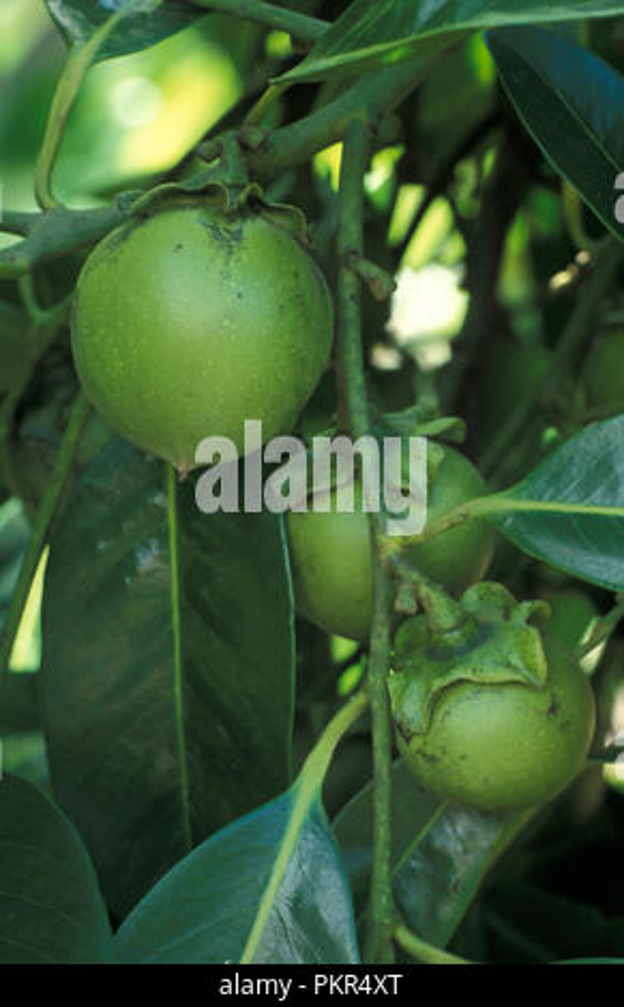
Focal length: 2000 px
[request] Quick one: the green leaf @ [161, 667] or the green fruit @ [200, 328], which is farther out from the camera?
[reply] green leaf
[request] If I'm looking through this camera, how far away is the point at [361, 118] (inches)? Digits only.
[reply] 27.2
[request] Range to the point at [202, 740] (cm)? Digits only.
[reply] 68.9
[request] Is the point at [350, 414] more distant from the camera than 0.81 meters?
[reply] no
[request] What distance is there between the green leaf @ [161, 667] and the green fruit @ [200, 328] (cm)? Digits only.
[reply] 14.8
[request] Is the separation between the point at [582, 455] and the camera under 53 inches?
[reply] yes
